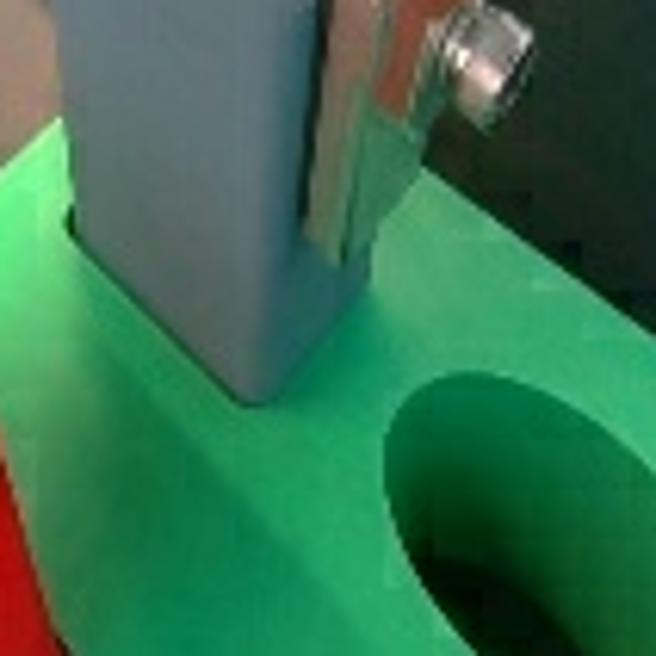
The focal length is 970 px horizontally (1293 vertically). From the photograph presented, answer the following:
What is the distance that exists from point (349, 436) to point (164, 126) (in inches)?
2.07

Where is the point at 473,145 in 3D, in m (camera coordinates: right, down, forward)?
(0.035, -0.034, 0.247)

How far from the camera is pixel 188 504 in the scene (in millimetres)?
158

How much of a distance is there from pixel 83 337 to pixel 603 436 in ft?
0.295

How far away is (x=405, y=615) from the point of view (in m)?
0.152

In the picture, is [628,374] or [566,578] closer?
[628,374]

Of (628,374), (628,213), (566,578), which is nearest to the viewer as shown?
(628,374)

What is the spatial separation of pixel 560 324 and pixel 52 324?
9.1 centimetres

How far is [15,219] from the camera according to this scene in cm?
18.3

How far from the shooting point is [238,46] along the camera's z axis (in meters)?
0.117

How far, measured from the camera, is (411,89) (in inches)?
4.51

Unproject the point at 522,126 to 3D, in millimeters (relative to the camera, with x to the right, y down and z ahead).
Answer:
(45, -36, 237)

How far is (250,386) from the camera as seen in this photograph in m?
0.162

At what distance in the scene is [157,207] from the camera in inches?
5.93

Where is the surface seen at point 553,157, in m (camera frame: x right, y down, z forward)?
(0.052, -0.030, 0.234)

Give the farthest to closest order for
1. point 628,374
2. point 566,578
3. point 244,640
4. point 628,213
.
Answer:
point 628,213, point 566,578, point 628,374, point 244,640

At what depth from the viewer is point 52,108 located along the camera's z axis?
0.876 feet

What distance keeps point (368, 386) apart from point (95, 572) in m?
0.052

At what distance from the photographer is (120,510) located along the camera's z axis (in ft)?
0.513

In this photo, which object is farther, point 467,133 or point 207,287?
point 467,133

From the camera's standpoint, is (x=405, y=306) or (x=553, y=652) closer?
(x=405, y=306)

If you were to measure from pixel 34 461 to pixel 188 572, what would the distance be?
0.101 ft
